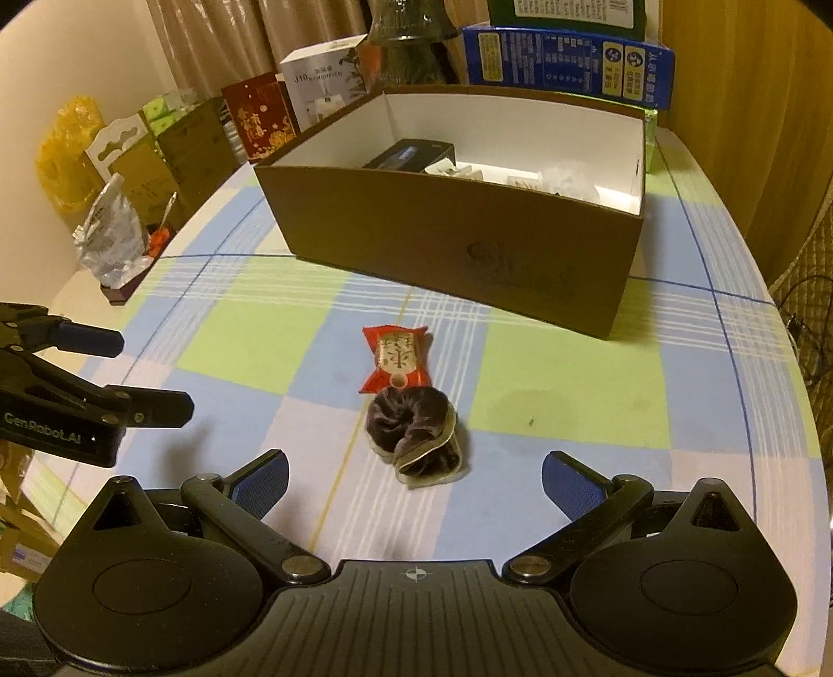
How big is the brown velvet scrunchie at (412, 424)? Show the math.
Actual span: about 6.3 cm
Edges: (406, 388), (419, 485)
Span in the image = sqrt((419 - 406)^2 + (485 - 388)^2) = 98 px
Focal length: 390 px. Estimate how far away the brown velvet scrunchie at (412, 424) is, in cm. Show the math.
Depth = focal length * actual span / span in the image = 390 * 6.3 / 98 = 25.1 cm
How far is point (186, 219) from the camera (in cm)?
109.1
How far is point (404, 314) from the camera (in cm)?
33.9
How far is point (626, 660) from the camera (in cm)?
3.4
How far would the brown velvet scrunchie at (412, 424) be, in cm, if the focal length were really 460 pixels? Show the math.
Depth = focal length * actual span / span in the image = 460 * 6.3 / 98 = 29.6 cm
